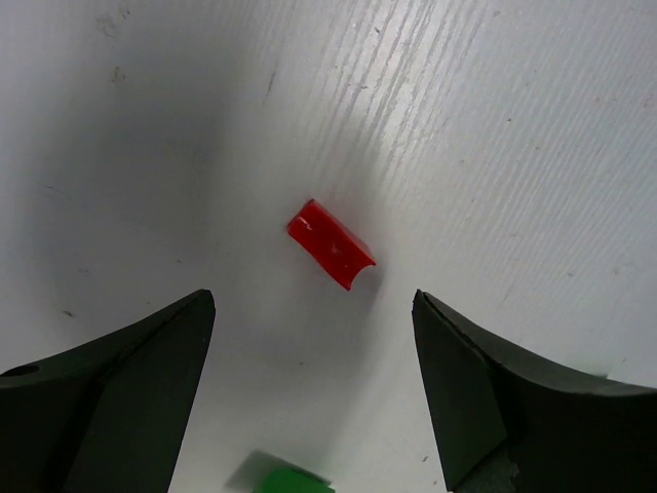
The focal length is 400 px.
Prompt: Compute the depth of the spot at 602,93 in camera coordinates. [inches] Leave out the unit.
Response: 6.1

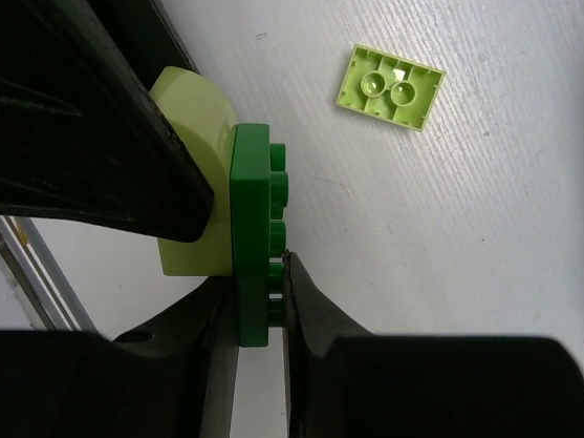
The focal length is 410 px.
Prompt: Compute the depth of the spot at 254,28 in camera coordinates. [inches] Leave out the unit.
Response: 9.2

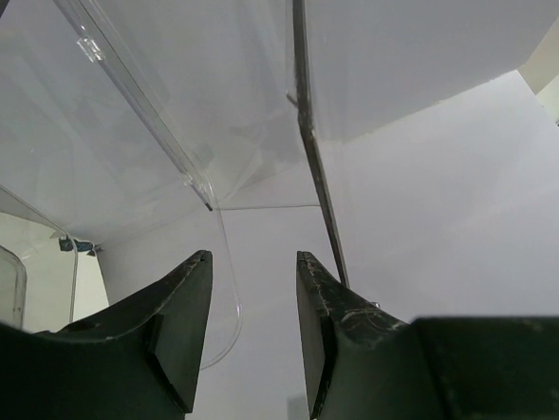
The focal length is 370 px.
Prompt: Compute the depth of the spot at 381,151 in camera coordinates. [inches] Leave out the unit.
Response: 29.8

